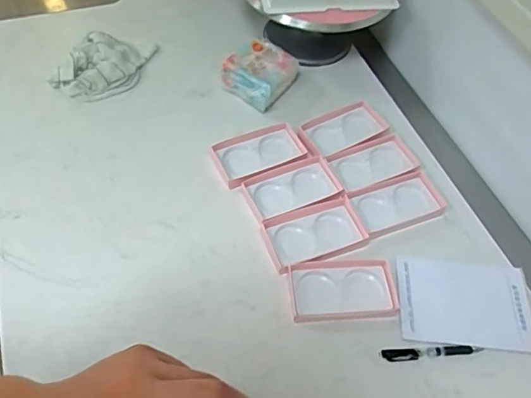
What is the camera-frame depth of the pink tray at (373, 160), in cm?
85.8
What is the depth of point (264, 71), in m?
0.920
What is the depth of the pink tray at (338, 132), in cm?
90.0
